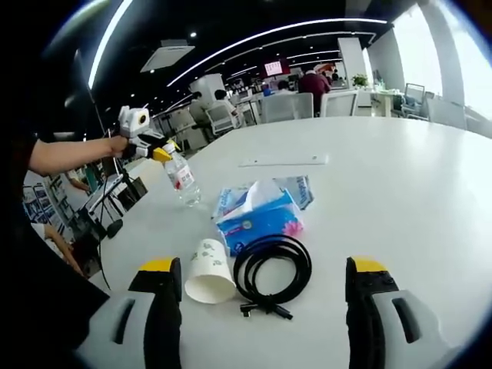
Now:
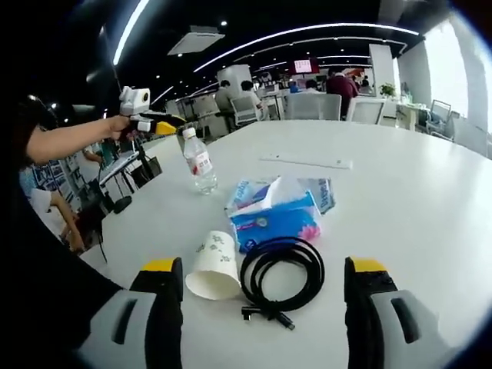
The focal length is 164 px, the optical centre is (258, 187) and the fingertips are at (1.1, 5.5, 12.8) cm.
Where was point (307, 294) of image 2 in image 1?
[298, 284]
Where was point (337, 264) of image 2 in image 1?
[323, 254]
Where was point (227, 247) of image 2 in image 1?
[217, 253]
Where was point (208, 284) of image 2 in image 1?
[205, 288]
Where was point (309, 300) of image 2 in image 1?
[301, 289]
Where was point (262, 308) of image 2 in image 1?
[259, 303]
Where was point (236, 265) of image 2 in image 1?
[228, 267]
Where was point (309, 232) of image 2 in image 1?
[291, 228]
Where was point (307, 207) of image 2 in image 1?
[286, 205]
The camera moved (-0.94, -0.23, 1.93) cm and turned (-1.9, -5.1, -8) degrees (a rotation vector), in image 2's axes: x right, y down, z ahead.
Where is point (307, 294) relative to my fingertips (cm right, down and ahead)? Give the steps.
Same point in image 1: (298, 284)
Lens distortion: too large to triangulate
Estimated depth ≈ 16.2 cm
Right of the camera ≈ 5.9 cm
Down from the camera ≈ 13.0 cm
Offset = (right, down, depth) − fingertips = (5.9, 13.0, 16.2) − (1.1, 5.5, 12.8) = (4.8, 7.5, 3.4) cm
Between the fingers? no
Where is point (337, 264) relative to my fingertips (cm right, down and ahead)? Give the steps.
Same point in image 1: (323, 254)
Lens distortion: too large to triangulate
Estimated depth ≈ 19.9 cm
Right of the camera ≈ 11.4 cm
Down from the camera ≈ 11.3 cm
Offset = (right, down, depth) − fingertips = (11.4, 11.3, 19.9) − (1.1, 5.5, 12.8) = (10.3, 5.8, 7.1) cm
Between the fingers? no
